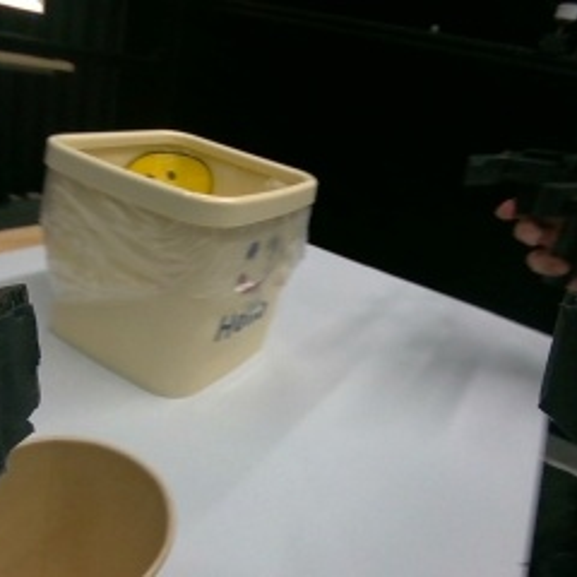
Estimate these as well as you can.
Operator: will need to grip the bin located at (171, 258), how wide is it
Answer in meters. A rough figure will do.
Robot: Approx. 0.18 m
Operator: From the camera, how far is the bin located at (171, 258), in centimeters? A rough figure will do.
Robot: Approx. 32 cm
